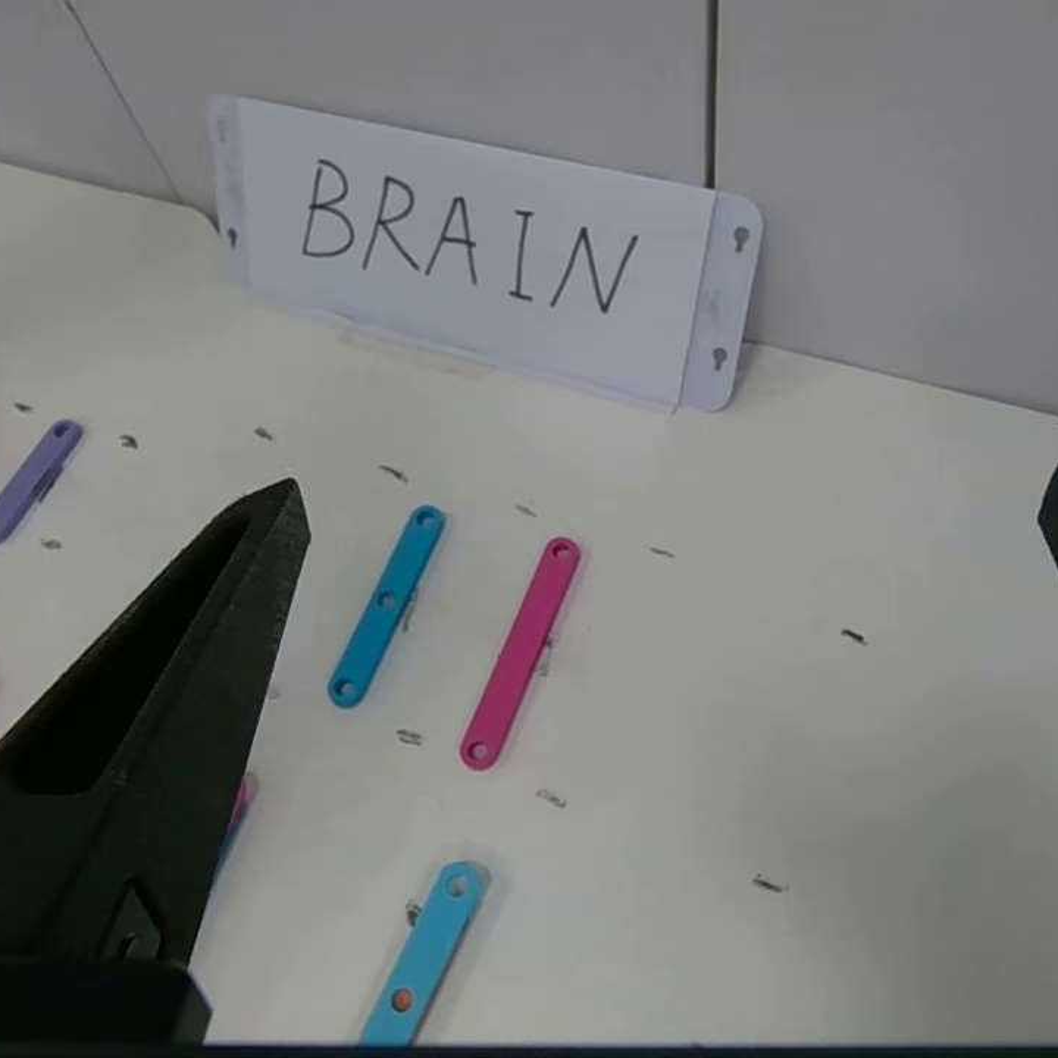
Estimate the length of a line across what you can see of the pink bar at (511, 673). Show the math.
Real span ≈ 12.8 cm
Edge pixels: (472, 767), (569, 540)
Apparent span = √((569 - 472)² + (767 - 540)²) = 247 px
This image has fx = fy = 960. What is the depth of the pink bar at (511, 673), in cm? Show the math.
Distance from the camera = focal length × real span / apparent span = 960 × 12.8 / 247 = 49.7 cm
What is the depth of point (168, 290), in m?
0.641
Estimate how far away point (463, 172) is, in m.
0.531
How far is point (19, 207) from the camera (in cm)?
69.8
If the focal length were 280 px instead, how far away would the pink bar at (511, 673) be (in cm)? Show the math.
Distance from the camera = focal length × real span / apparent span = 280 × 12.8 / 247 = 14.5 cm
